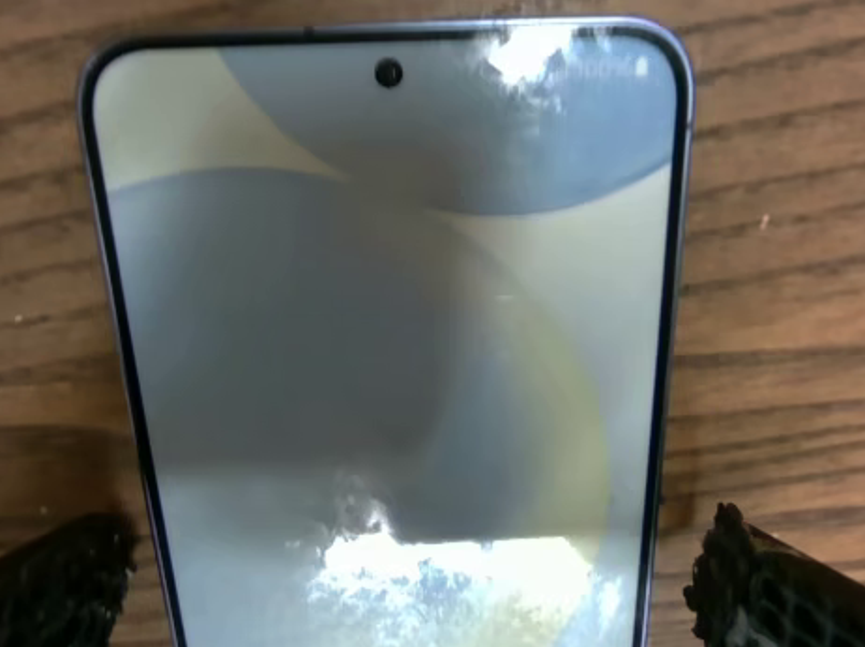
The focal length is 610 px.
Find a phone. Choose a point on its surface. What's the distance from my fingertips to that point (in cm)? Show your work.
Where the fingertips would meet: at (414, 549), depth ≈ 9.5 cm
Phone: at (392, 191), depth ≈ 7.6 cm
Forward = object depth − fingertip depth = 7.6 − 9.5 = -1.9 cm
Right of the fingertips ≈ -0.3 cm
Down from the fingertips ≈ -5.1 cm
Straight-line distance = √(forward² + right² + down²) = √((-1.9)² + (-0.3)² + (-5.1)²) = 5.5 cm
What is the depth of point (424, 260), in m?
0.079
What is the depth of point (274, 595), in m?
0.094
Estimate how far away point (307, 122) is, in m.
0.073
